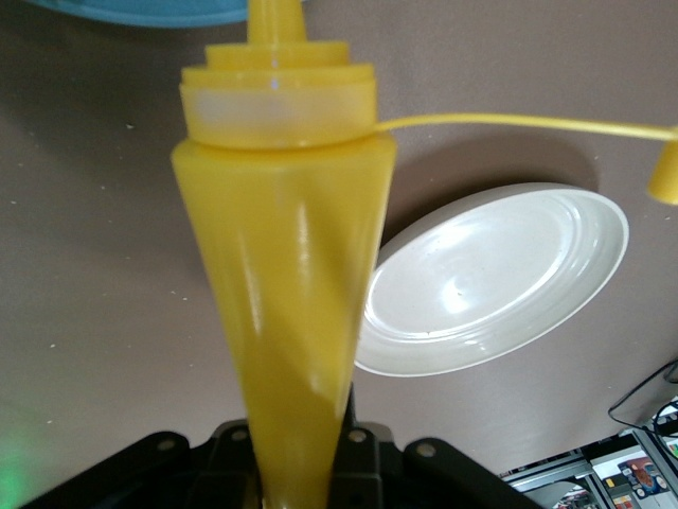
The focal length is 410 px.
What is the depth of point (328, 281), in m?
0.08
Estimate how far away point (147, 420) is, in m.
0.35
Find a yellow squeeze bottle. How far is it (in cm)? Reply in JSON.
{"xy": [283, 163], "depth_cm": 6.5}
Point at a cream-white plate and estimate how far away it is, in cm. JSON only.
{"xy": [491, 270], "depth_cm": 29.1}
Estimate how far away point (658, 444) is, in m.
0.93
